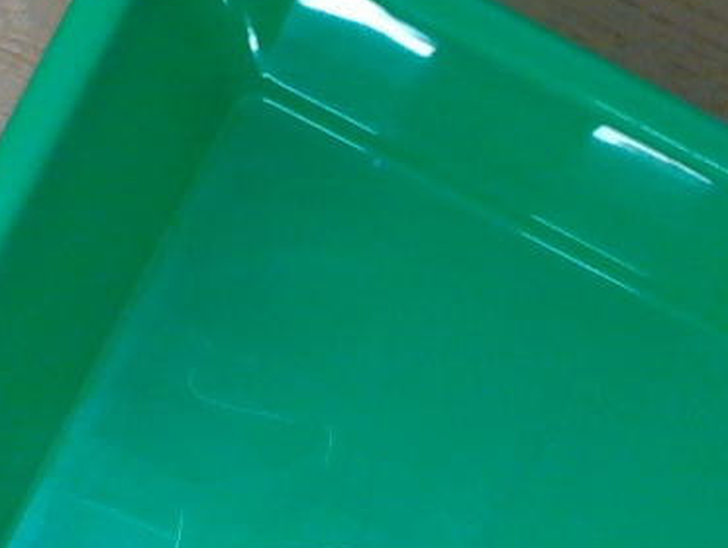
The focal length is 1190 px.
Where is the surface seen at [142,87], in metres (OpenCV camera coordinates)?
(-0.055, -0.046, 0.295)

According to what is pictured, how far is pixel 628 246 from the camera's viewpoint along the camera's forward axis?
372 mm

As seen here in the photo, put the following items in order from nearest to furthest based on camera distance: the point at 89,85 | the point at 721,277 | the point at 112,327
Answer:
the point at 89,85 < the point at 721,277 < the point at 112,327

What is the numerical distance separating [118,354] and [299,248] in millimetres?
69

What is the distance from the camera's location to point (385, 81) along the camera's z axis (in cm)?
33.1

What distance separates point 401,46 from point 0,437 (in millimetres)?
156

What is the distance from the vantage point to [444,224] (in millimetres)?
394

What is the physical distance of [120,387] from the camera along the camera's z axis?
15.37 inches

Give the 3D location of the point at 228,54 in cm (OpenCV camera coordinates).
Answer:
(-4.0, -6.4, 34.8)

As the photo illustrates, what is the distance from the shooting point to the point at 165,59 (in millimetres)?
301

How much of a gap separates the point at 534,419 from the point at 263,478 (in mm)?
91

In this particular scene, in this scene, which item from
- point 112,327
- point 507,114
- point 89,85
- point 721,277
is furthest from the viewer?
point 112,327

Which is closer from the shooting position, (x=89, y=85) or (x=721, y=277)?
(x=89, y=85)

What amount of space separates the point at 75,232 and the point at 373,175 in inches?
4.66

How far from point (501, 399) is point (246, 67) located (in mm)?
136

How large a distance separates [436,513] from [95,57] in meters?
0.206

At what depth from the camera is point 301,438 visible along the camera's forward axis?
39.5cm

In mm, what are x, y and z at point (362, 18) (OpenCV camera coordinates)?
(-1, -60, 283)

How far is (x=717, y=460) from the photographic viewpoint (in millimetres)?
403

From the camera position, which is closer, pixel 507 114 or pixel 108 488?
pixel 507 114

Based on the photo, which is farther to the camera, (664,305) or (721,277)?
(664,305)

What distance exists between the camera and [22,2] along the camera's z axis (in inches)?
15.16

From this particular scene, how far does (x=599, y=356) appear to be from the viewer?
1.308 ft
